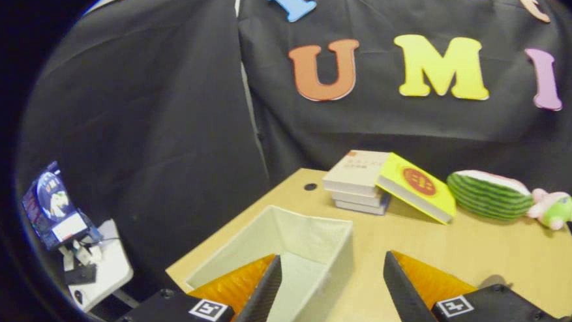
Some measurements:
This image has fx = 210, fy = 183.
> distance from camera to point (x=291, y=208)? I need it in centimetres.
71.6 cm.
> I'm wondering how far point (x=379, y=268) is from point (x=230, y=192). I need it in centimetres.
83.0 cm.
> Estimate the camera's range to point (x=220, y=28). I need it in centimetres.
81.6 cm.
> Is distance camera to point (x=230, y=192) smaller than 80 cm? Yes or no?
No.
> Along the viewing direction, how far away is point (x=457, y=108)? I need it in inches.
21.8 in.
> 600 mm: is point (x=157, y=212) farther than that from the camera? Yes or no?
Yes.
